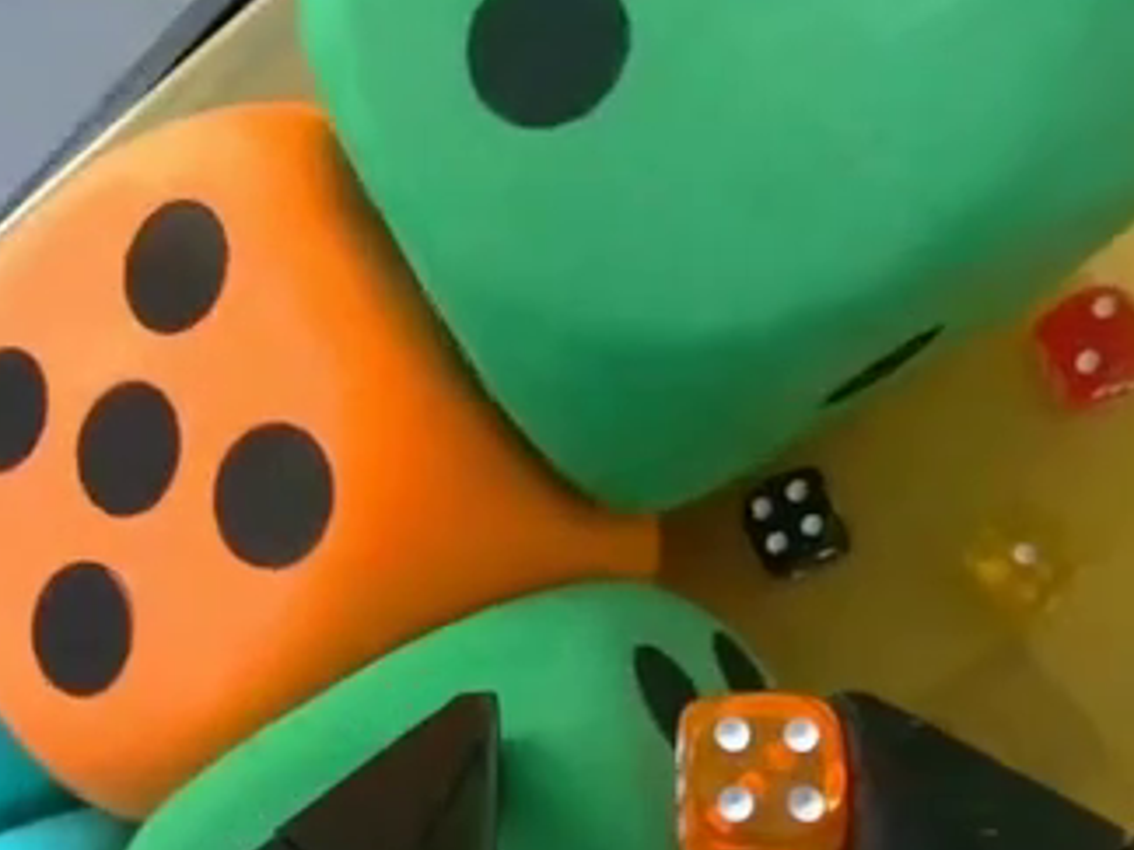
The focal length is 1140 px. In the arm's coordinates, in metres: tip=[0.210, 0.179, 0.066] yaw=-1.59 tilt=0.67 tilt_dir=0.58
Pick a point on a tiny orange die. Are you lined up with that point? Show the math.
Tiny orange die: pixel (764, 778)
Where the gripper would land if lowered straight down: (667, 735)
Offset right in the image ≈ 0.012 m
Offset up in the image ≈ -0.004 m
Image right, in the arm's axes = (cos(yaw), sin(yaw)) = (cos(-1.59), sin(-1.59)) = (-0.019, -1.000)
Image up, in the arm's axes = (-sin(yaw), cos(yaw)) = (1.000, -0.019)
Move = offset right × image right + offset up × image up = 0.012 × (-0.019, -1.000) + (-0.004) × (1.000, -0.019) = (-0.004, -0.012) m
Target = tip + move = (0.210, 0.179) + (-0.004, -0.012) = (0.206, 0.167) m
Distance to move = √((-0.004)² + (-0.012)²) = 0.013 m
Lined up (within 0.02 m)? 0.013 < 0.02, so yes
